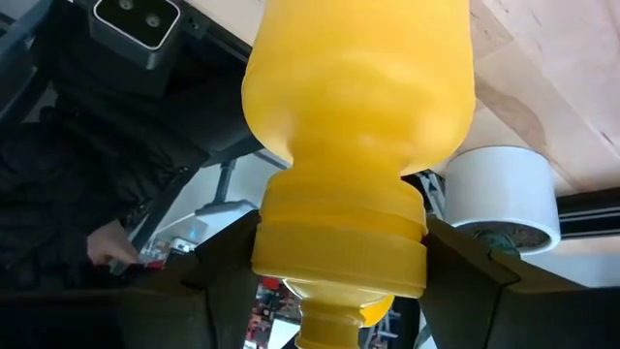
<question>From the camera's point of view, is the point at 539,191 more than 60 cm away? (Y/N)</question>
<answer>N</answer>
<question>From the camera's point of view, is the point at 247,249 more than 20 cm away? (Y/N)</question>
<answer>N</answer>
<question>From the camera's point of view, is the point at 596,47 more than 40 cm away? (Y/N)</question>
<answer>N</answer>
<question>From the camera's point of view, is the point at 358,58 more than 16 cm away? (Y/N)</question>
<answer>N</answer>
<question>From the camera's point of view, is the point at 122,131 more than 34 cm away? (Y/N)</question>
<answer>Y</answer>
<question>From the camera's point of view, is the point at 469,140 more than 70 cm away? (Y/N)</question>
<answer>N</answer>
